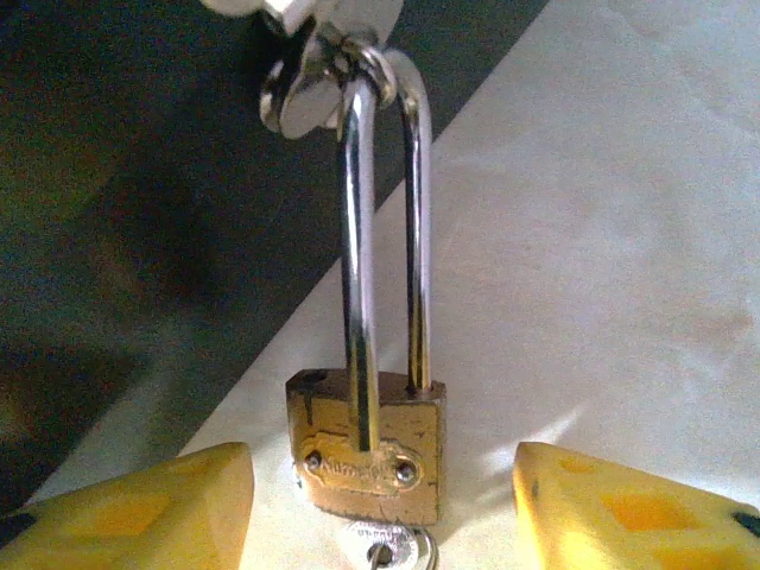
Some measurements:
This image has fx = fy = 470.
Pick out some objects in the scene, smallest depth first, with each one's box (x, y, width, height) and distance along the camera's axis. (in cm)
1. black panel: [0, 0, 546, 461]; 6.2 cm
2. silver metal latch: [202, 0, 201, 139]; 6.4 cm
3. brass padlock: [286, 45, 159, 481]; 7.6 cm

